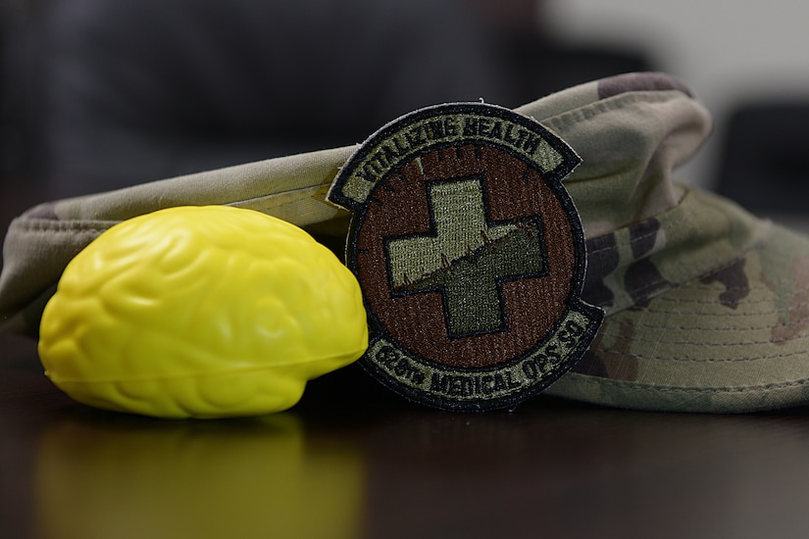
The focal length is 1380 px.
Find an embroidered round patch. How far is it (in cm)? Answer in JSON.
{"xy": [467, 256], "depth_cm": 41.2}
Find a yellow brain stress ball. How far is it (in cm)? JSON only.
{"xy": [201, 315], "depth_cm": 36.5}
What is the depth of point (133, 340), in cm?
36.4
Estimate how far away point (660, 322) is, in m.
0.440
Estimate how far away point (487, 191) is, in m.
0.411
